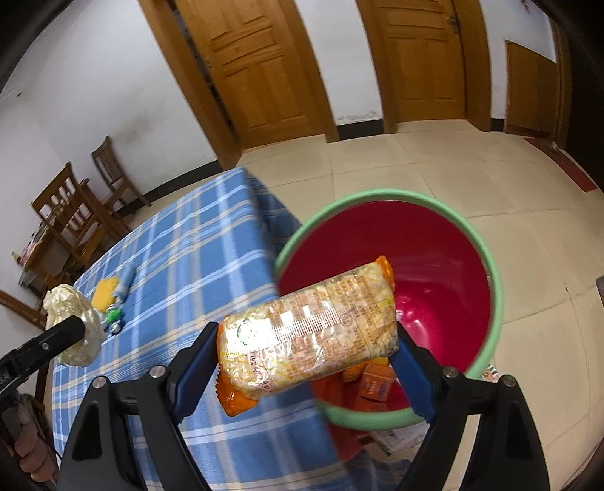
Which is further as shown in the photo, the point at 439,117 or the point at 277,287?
the point at 439,117

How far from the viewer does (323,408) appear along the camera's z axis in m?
0.142

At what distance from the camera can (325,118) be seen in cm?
142.5

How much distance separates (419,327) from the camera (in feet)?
1.223

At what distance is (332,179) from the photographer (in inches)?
49.68

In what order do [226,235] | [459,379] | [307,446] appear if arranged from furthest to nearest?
[226,235] > [307,446] > [459,379]

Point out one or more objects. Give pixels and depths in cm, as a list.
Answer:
- noodle packet [310, 325]: 9.6 cm

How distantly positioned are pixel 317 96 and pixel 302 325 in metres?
1.674

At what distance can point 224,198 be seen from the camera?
33.4cm

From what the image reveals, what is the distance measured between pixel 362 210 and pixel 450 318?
0.676ft

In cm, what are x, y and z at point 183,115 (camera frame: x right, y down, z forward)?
(-93.6, -115.6, 137.0)

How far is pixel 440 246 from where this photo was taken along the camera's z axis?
245 millimetres

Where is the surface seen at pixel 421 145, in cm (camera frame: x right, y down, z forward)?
(79.5, -78.5, 126.8)

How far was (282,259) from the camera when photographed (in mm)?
268

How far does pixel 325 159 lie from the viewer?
1.427 m

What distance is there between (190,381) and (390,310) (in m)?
0.090

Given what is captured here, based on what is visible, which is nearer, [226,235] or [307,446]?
[307,446]

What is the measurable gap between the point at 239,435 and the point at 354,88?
1.749 m
